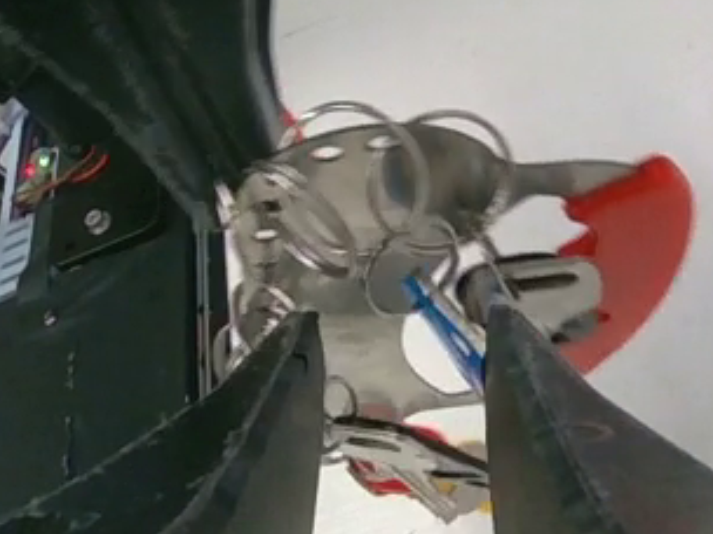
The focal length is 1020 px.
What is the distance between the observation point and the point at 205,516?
7.7 cm

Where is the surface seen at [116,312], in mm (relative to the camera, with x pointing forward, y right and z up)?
(511, -118, -22)

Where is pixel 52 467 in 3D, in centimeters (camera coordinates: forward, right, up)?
(47.7, -13.8, -9.1)

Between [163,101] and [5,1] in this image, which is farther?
[163,101]

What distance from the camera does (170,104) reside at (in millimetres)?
150

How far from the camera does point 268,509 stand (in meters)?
0.091

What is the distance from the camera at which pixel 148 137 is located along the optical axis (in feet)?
0.504

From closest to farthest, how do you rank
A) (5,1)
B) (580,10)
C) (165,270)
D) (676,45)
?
(5,1) < (676,45) < (580,10) < (165,270)

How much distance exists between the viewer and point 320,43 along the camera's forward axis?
553 mm

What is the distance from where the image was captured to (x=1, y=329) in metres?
0.541

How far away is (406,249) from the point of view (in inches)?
6.47

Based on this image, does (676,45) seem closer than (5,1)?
No

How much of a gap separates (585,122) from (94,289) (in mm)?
260

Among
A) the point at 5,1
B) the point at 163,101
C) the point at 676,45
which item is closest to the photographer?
the point at 5,1

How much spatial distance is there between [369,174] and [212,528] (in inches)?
3.66

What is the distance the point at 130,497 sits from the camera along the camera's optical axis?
82mm

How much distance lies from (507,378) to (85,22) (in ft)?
0.230

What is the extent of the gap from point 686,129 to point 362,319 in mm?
291

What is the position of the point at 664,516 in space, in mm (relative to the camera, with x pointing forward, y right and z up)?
(75, 23, -18)

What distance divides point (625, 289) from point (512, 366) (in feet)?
0.277

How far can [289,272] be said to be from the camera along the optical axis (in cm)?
17.0

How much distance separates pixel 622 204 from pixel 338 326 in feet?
0.181

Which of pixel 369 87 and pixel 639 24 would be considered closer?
pixel 639 24
